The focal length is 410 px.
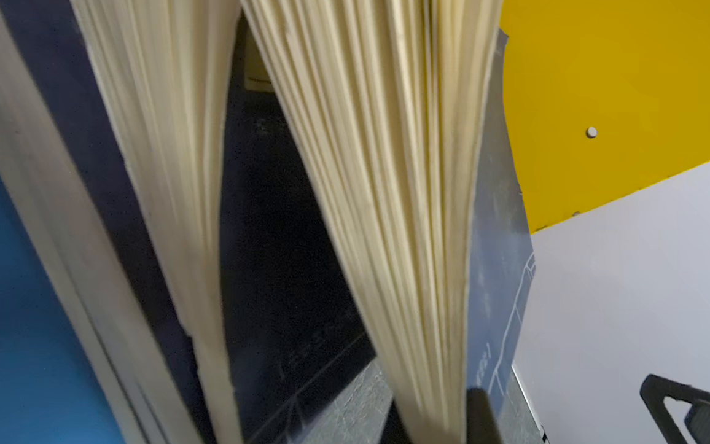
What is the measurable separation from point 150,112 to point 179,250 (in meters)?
0.029

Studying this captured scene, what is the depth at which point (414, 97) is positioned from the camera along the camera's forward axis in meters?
0.059

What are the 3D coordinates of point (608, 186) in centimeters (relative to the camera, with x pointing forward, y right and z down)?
(19.2, 12.9, -1.6)

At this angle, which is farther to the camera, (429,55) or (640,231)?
(640,231)

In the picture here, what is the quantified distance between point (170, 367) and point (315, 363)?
0.036 m

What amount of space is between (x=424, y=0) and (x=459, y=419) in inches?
2.40

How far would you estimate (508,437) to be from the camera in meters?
0.515

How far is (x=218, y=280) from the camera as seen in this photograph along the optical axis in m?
0.102

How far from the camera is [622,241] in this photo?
1.596 feet

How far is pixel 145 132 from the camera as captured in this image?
0.096m

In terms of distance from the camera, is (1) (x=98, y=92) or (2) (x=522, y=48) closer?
(1) (x=98, y=92)

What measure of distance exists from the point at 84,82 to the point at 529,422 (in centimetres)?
62.0

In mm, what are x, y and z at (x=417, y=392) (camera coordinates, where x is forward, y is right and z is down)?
(68, 11, 25)

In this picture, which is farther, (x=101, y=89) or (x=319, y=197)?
(x=101, y=89)

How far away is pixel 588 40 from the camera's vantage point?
0.180m

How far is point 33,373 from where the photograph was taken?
0.138 metres

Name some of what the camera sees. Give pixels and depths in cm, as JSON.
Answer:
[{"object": "navy book", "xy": [375, 105], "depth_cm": 6.0}]

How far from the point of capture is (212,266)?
0.327 feet
